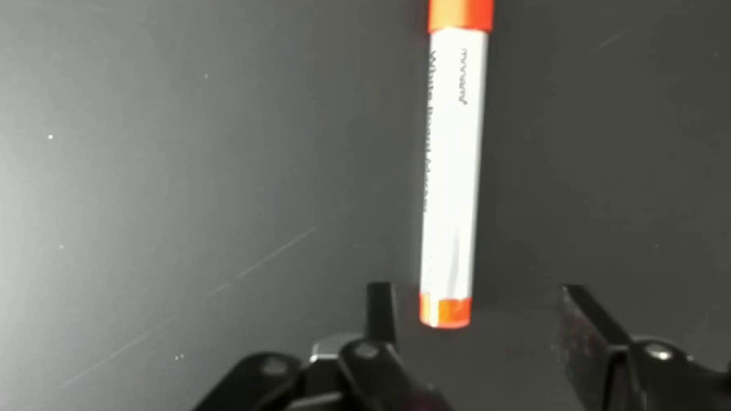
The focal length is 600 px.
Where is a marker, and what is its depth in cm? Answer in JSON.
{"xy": [452, 192], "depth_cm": 19.2}
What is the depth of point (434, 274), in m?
0.198
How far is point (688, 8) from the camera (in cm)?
19.7
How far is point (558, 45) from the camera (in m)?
0.196
